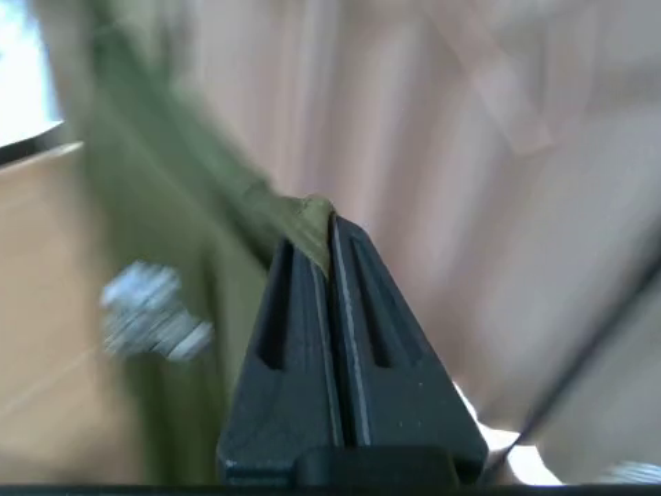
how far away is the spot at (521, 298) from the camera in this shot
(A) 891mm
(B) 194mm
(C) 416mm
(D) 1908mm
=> A
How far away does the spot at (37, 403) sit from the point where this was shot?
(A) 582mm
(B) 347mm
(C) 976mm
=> C
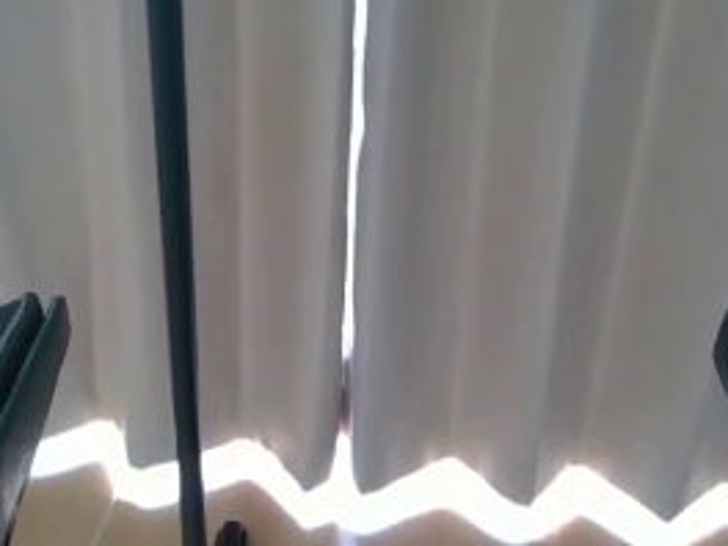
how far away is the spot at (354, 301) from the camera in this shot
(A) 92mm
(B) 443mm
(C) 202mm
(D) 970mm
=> D
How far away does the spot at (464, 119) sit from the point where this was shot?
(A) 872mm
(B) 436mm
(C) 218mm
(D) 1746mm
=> A
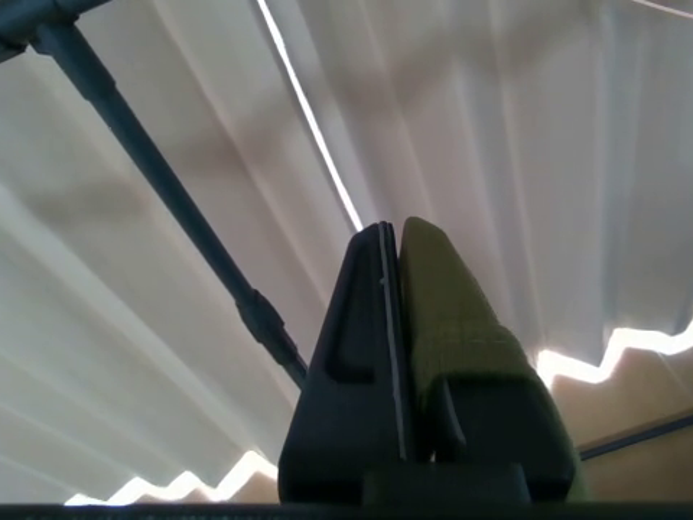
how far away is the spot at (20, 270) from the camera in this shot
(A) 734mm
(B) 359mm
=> A
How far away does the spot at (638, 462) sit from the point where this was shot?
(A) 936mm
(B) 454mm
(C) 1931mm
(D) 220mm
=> A
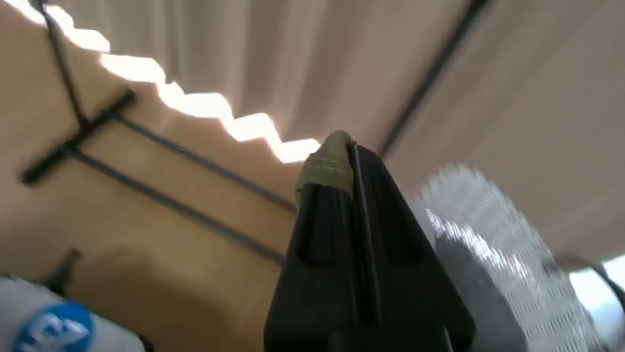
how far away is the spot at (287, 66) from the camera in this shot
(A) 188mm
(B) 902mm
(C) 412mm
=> B
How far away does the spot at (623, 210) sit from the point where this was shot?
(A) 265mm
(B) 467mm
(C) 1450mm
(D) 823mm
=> D
